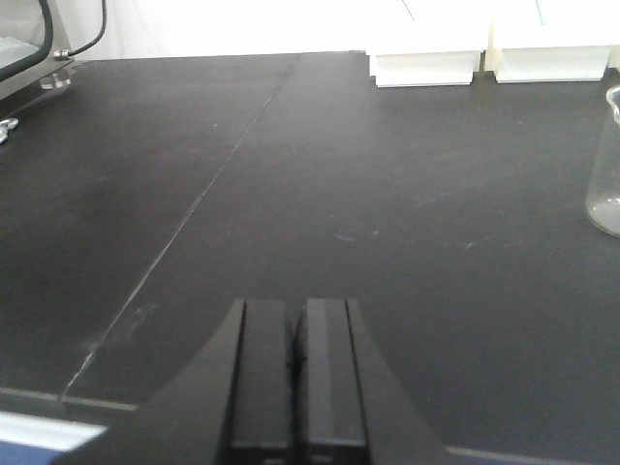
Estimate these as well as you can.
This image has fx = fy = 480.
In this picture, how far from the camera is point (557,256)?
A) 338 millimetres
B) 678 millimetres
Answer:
A) 338 millimetres
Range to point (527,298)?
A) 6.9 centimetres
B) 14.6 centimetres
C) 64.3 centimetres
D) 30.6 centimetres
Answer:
D) 30.6 centimetres
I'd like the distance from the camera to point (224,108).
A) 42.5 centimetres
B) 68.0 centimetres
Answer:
B) 68.0 centimetres
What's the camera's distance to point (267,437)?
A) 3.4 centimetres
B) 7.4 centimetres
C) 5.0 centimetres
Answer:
B) 7.4 centimetres
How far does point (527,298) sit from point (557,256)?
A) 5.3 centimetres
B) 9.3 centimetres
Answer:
A) 5.3 centimetres
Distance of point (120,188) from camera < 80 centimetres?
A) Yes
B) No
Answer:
A) Yes
